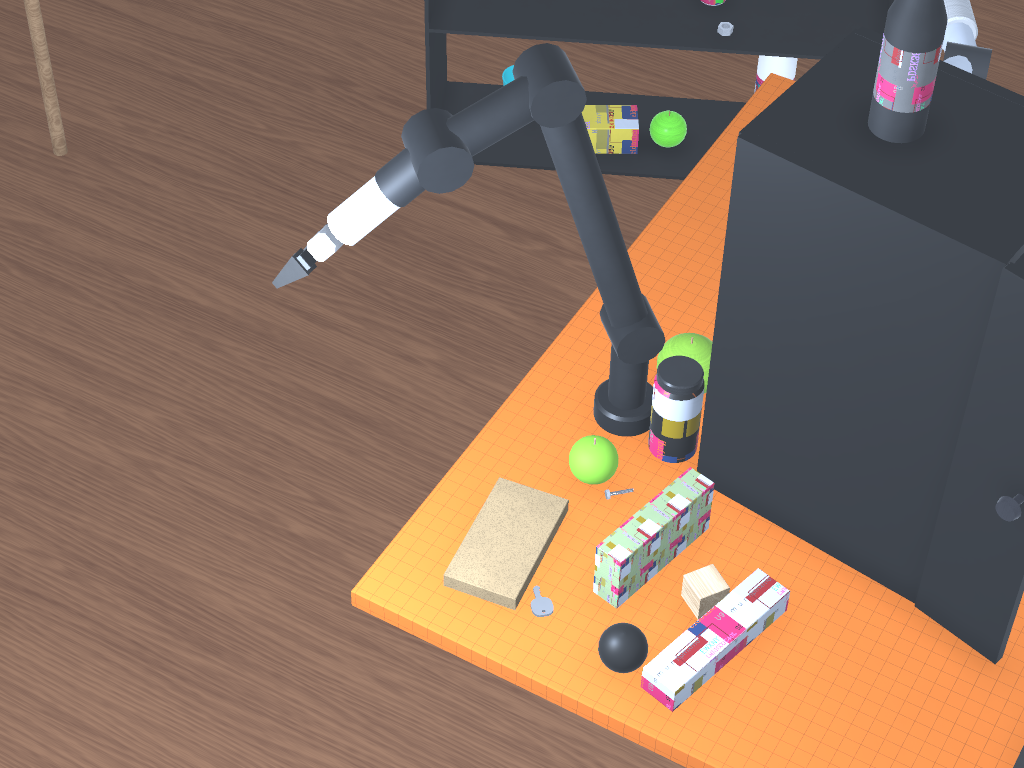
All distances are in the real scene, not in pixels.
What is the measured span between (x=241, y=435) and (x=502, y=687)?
699 millimetres

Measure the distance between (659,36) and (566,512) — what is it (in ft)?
5.153

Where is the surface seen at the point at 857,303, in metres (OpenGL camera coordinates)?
(0.366, 0.085, -2.082)

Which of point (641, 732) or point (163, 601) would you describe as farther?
point (163, 601)

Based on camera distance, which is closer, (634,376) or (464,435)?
(634,376)

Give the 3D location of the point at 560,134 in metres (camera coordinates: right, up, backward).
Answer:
(0.052, 0.269, -2.120)

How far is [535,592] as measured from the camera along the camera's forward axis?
7.577 ft

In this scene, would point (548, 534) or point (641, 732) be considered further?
point (548, 534)

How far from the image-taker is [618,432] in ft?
8.136

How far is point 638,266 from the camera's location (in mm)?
2711

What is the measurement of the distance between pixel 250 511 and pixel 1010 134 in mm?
1650

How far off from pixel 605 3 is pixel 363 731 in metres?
1.544

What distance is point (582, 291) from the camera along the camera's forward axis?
3.700m

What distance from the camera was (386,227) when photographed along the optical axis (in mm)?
3819

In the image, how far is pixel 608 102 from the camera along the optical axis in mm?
4089

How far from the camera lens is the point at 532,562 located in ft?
7.602

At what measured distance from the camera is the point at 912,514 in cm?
222.1
